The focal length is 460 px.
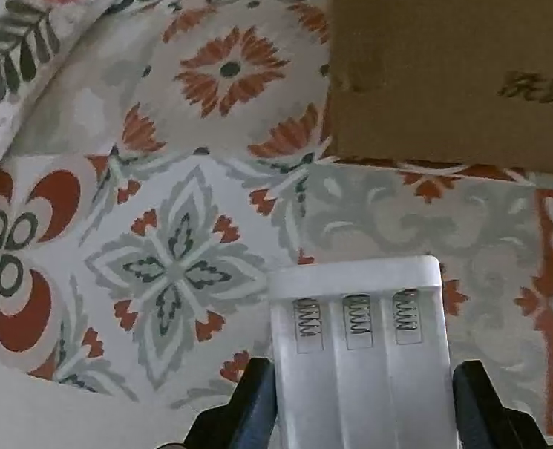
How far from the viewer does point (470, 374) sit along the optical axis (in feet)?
0.298

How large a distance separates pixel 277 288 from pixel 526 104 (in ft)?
0.318

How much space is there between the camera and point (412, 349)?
0.102 m

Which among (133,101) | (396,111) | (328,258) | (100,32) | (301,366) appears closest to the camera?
(301,366)

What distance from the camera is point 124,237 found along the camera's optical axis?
17.8 cm

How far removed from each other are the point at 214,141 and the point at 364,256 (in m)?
0.081

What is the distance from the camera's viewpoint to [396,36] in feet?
0.370

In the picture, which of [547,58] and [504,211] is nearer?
[547,58]

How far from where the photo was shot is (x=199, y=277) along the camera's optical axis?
16.7cm

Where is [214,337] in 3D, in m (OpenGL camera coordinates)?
(-0.023, -0.039, -0.157)

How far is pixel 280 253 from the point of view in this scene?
16.7 cm

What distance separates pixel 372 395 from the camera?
99 mm

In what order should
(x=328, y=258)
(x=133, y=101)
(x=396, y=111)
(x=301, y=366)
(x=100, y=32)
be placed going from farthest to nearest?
(x=100, y=32) → (x=133, y=101) → (x=328, y=258) → (x=396, y=111) → (x=301, y=366)

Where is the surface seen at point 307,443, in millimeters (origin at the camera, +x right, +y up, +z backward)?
(6, -50, -97)

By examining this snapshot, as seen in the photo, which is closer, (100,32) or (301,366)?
(301,366)

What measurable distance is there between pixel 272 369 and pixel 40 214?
0.142 meters

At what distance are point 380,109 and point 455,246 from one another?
0.058 metres

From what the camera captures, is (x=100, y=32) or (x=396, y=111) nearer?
(x=396, y=111)

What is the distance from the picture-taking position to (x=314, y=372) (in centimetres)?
10.3

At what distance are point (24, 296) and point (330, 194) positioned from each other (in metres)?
0.137

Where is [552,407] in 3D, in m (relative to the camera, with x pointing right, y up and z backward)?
(0.095, -0.064, -0.129)

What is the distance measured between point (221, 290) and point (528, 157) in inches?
4.98

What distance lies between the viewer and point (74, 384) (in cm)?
15.6
